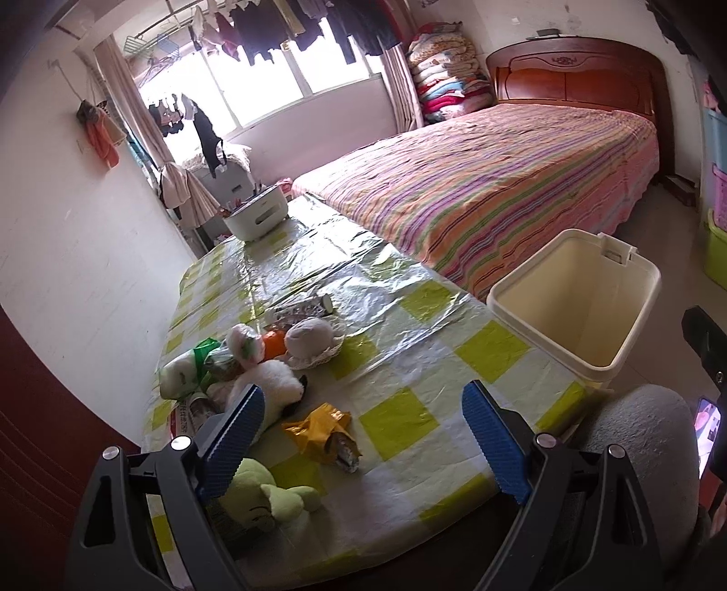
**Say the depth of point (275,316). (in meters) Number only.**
0.388

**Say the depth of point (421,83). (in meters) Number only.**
2.115

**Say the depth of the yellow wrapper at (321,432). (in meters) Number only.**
0.189

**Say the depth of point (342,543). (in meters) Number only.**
0.159

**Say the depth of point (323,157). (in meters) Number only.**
2.558

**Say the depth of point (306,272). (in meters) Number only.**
0.517

